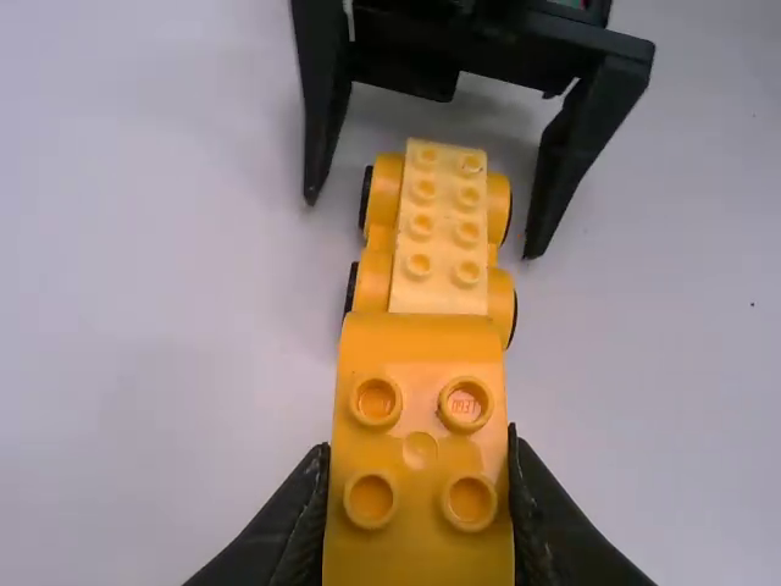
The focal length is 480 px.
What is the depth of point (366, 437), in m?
0.087
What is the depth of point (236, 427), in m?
0.161
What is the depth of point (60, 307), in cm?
17.0
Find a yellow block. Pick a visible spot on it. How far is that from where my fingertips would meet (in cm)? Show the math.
Where the fingertips would meet: at (403, 470), depth ≈ 9.5 cm
Yellow block: at (419, 513), depth ≈ 8.2 cm
Forward = object depth − fingertip depth = 8.2 − 9.5 = -1.3 cm
Right of the fingertips ≈ 0.3 cm
Down from the fingertips ≈ 0.3 cm
Distance = √(forward² + right² + down²) = √((-1.3)² + 0.3² + 0.3²) = 1.4 cm
